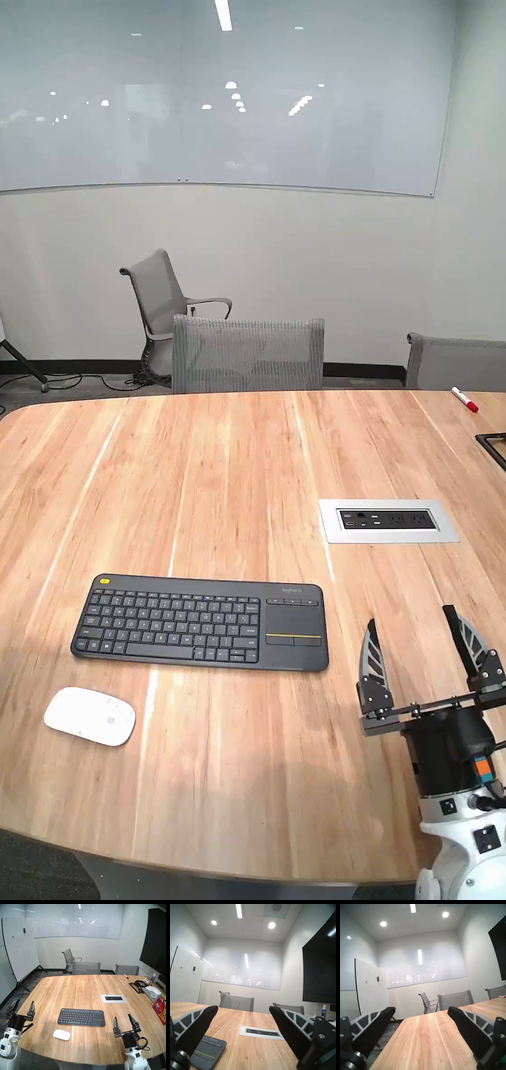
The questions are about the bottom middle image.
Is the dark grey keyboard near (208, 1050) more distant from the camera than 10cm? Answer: Yes.
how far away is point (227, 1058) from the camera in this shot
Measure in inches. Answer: 8.1in.
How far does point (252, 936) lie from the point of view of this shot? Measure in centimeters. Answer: 287.9cm.
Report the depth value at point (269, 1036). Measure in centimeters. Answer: 40.2cm.
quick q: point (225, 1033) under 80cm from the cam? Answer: Yes.
